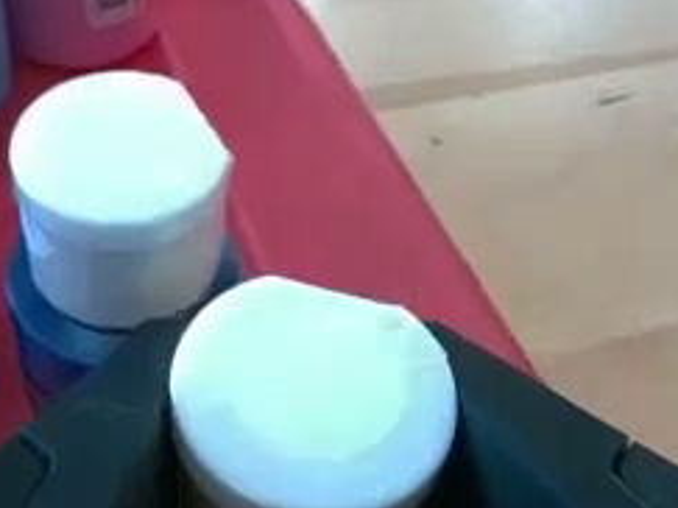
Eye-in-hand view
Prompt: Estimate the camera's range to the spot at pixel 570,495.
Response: 0.069m from the camera.

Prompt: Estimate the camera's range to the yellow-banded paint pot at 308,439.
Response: 0.083m from the camera.

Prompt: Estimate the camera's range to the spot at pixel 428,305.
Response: 0.160m from the camera.

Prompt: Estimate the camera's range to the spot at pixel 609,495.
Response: 0.069m from the camera.

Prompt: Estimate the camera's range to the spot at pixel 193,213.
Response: 0.108m from the camera.

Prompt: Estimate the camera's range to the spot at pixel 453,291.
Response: 0.153m from the camera.

